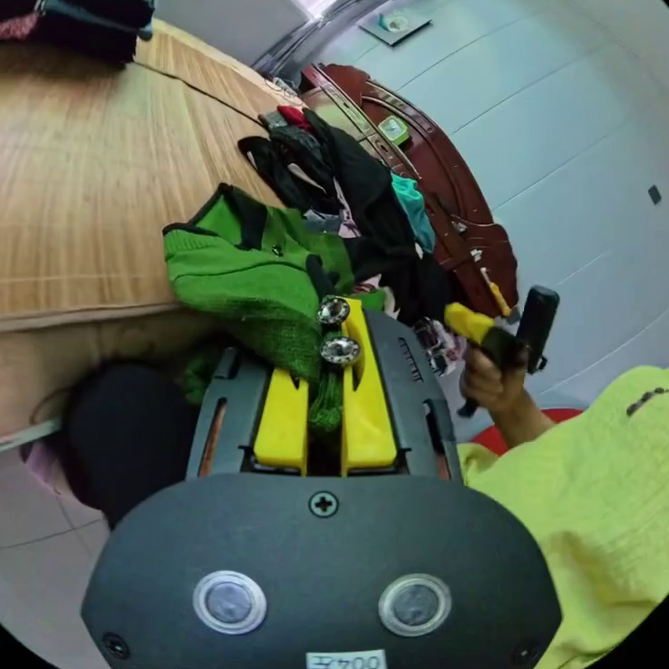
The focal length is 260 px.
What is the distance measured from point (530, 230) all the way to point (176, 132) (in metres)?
1.78

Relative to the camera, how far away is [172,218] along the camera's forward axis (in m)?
0.29

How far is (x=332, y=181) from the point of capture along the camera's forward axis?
0.74 meters

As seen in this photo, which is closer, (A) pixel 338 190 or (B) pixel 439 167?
(A) pixel 338 190

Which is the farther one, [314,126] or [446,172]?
[446,172]

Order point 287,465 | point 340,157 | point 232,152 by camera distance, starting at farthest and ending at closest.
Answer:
1. point 340,157
2. point 232,152
3. point 287,465

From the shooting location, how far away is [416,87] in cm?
129.4

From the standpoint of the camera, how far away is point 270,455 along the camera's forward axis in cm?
6.4

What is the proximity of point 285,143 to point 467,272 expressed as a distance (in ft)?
3.71

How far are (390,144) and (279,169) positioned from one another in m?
1.19

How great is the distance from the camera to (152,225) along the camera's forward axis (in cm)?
26.1

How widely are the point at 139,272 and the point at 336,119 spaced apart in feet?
6.24

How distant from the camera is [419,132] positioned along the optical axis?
135.1 cm

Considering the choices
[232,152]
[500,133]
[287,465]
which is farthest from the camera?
[500,133]

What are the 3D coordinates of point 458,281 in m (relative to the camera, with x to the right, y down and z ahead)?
(0.688, -0.282, 1.309)

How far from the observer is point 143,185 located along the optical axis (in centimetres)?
26.4

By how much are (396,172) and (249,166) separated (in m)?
1.15

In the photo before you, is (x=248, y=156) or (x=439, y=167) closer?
(x=248, y=156)

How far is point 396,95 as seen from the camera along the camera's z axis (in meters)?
1.35

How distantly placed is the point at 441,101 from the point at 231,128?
5.461ft

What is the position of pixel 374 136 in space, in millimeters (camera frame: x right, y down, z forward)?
(279, -1299, 1366)

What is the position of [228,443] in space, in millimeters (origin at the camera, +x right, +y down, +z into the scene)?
(-29, 31, 65)

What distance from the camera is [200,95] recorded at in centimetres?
47.5
